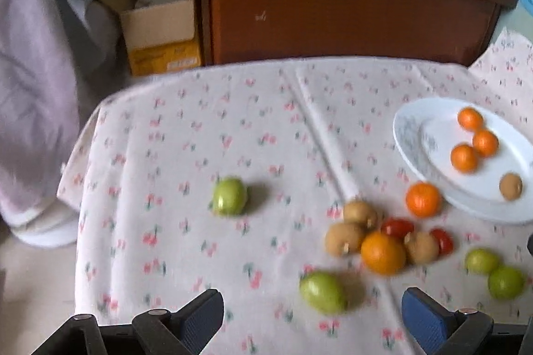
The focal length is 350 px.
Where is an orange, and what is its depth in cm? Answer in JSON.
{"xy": [383, 253], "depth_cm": 24.0}
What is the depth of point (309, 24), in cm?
41.1
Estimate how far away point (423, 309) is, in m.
0.116
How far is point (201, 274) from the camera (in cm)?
23.9
